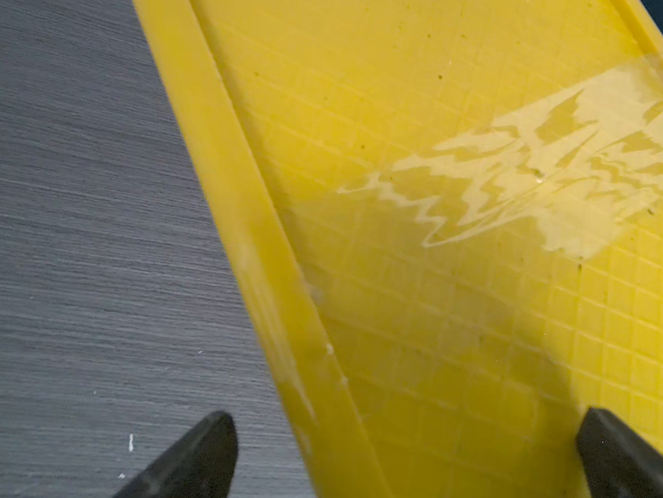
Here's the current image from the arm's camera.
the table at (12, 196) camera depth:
31.6 cm
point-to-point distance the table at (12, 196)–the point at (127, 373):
15.1 cm
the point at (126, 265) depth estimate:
31.0 cm
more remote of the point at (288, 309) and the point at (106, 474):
the point at (106, 474)
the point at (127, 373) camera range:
29.1 cm
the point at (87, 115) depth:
33.8 cm
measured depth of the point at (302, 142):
9.8 cm
